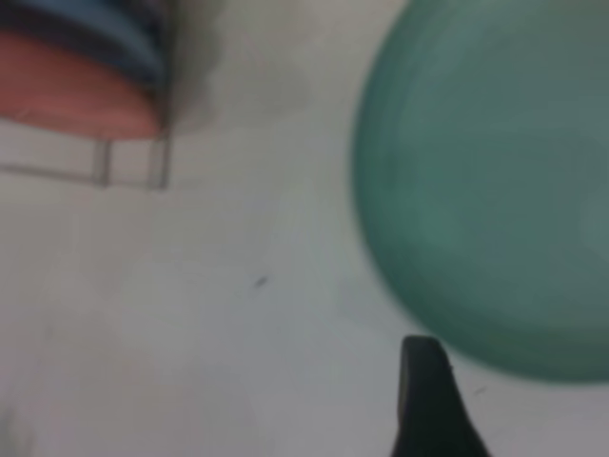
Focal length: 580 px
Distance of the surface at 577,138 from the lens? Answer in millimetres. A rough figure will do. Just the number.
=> 251
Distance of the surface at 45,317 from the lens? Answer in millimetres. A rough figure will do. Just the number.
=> 549
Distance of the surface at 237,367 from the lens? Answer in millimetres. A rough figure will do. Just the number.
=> 378
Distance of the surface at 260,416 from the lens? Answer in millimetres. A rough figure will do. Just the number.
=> 361
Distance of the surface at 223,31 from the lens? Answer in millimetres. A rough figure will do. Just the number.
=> 412
